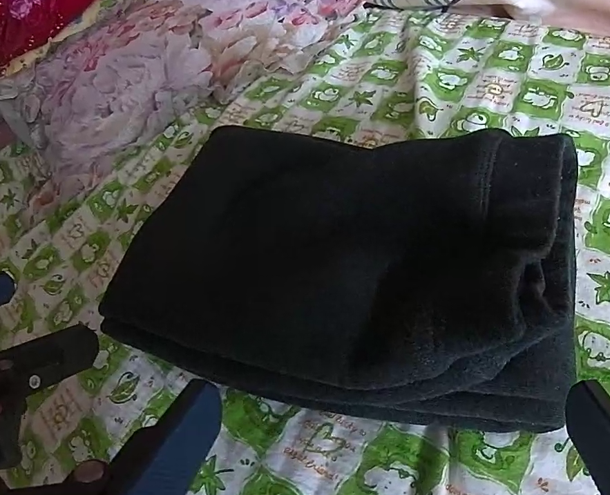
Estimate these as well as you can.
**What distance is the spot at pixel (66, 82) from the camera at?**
42.6cm.

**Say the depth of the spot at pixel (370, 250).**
17.9cm.

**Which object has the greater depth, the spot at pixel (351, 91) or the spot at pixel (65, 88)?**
The spot at pixel (65, 88).

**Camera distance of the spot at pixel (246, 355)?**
17.6cm.

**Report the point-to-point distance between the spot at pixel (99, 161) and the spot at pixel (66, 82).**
12.9cm.

